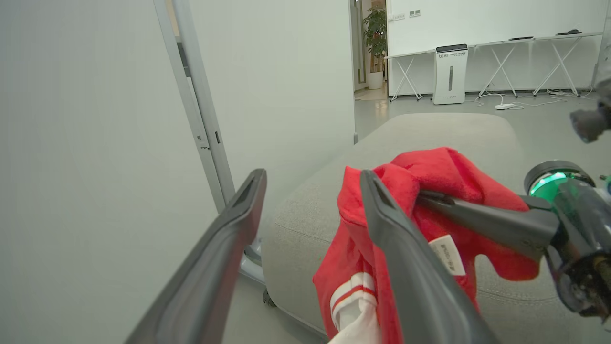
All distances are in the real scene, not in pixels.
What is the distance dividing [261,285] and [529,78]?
382.6 centimetres

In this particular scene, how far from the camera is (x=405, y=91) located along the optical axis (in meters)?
3.893

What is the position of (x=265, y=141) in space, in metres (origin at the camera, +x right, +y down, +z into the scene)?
(-0.147, -0.086, 0.848)

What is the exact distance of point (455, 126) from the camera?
2.912 ft

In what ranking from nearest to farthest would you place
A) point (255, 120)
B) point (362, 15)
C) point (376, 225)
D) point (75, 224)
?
point (376, 225), point (75, 224), point (255, 120), point (362, 15)

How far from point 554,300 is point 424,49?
12.693 ft

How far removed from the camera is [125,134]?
49.6cm

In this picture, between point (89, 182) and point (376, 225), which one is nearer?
point (376, 225)

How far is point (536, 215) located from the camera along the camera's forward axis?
0.131 metres

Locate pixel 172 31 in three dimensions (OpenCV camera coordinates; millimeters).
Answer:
(-324, -324, 553)

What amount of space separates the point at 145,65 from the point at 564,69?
13.092 feet

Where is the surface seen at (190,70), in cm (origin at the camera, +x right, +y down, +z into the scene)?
(-30.5, -24.8, 61.0)

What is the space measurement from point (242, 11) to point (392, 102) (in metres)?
3.741

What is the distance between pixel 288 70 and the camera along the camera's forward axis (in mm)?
911

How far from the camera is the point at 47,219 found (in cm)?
40.1

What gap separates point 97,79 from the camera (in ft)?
1.457

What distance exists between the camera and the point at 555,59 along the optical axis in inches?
100.34

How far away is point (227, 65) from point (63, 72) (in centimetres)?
38.0

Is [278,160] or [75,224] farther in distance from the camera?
[278,160]

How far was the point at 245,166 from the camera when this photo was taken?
783 millimetres

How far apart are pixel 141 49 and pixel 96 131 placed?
0.203 metres

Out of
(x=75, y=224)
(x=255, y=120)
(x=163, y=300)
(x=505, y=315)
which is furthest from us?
(x=255, y=120)
